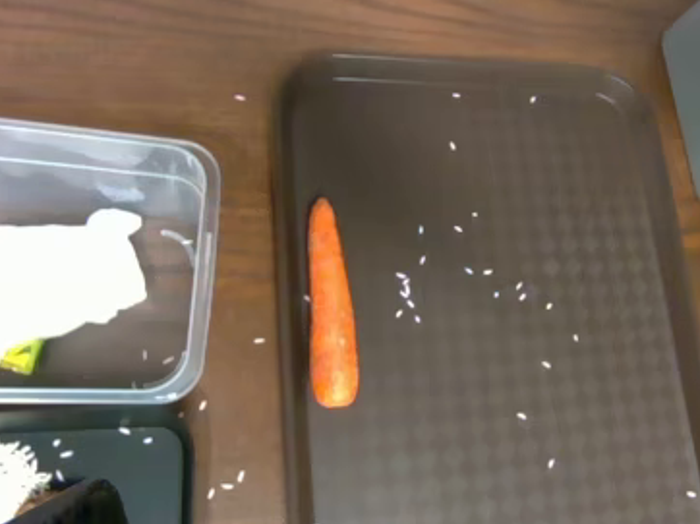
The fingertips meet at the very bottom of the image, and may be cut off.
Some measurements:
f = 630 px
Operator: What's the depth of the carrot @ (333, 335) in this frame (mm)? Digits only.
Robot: 379
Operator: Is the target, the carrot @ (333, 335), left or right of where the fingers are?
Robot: left
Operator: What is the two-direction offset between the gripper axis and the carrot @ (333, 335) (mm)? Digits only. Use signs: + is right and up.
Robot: -58, -121
